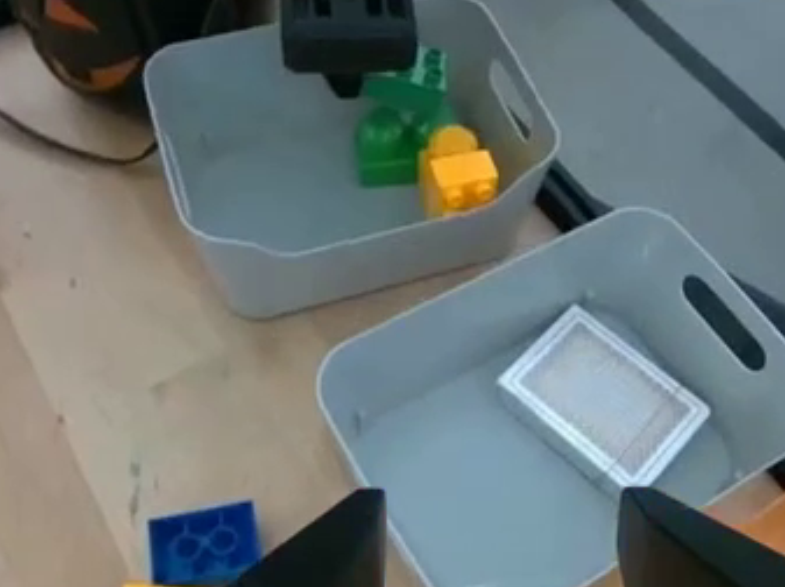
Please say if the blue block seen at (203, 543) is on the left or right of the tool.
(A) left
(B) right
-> A
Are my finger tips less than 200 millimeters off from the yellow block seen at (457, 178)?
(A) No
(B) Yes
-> A
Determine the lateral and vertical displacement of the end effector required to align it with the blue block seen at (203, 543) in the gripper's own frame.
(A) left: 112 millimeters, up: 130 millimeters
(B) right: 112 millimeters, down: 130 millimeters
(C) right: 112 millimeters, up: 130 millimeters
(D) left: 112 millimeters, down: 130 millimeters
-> D
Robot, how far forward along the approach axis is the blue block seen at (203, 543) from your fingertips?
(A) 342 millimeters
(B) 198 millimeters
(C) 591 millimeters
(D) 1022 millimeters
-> B
